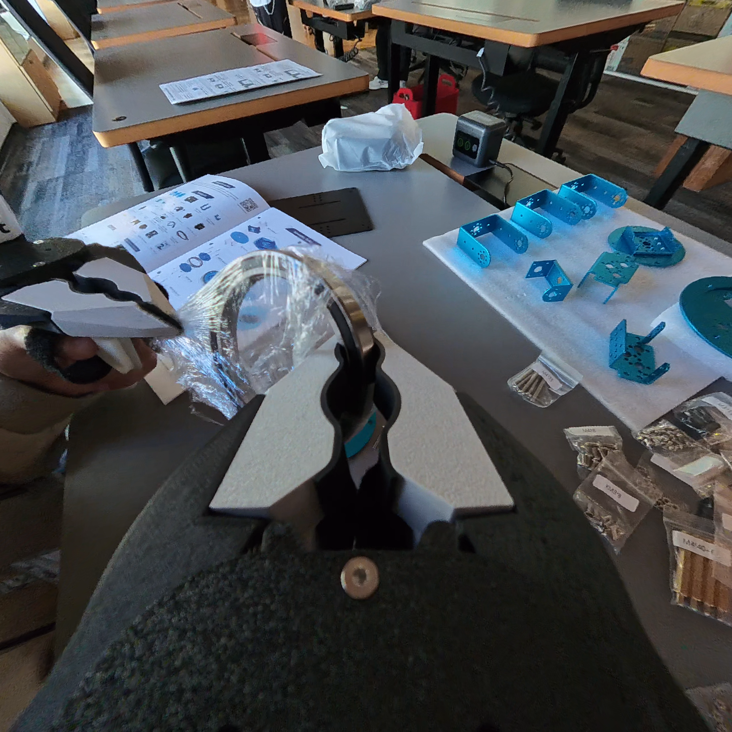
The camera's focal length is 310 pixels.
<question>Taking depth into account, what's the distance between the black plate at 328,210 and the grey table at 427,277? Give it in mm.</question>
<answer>218 mm</answer>
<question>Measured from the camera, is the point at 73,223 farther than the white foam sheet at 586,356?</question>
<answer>yes</answer>
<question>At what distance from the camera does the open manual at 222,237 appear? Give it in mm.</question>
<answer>450 mm</answer>
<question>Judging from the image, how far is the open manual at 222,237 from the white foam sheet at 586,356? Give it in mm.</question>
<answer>485 mm</answer>
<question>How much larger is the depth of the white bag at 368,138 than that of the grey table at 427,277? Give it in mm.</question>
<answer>135 mm</answer>
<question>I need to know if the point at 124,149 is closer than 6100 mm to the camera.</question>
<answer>yes</answer>
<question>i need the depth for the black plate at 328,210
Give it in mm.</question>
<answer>483 mm</answer>
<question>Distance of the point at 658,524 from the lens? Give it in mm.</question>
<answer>216 mm</answer>
